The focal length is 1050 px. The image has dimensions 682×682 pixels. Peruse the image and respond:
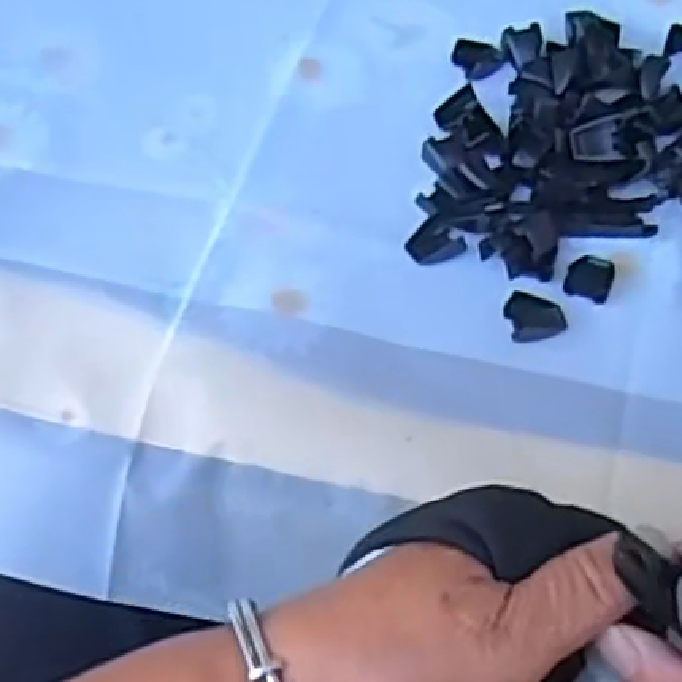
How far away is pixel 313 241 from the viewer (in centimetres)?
44.9

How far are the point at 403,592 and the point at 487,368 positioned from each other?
16.1cm

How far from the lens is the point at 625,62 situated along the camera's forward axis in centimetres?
48.2

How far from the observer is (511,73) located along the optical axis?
49.2cm

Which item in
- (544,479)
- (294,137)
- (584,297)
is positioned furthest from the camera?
(294,137)

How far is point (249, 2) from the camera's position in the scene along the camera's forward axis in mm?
534

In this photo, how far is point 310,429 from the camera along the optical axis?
40.3 centimetres

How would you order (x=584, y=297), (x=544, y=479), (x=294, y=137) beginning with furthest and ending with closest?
(x=294, y=137)
(x=584, y=297)
(x=544, y=479)

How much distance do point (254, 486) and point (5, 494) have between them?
0.325 ft

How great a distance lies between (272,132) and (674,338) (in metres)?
0.202

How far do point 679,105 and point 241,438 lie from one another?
246mm

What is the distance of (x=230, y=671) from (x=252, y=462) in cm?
14.5

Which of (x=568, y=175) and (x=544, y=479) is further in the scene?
(x=568, y=175)

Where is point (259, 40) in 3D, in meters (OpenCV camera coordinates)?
(-0.039, -0.145, 0.519)

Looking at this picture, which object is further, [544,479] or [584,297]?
[584,297]

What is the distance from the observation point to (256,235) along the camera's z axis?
452 mm

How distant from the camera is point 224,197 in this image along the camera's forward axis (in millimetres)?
466

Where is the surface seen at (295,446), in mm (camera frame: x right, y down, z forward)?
(-17, 40, 401)

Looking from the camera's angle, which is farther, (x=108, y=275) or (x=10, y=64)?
(x=10, y=64)

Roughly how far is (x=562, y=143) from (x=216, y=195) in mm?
152

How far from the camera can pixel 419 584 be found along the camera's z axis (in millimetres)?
265

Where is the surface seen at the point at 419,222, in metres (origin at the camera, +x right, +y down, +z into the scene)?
(0.034, -0.050, 0.451)

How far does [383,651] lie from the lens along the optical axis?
0.848ft
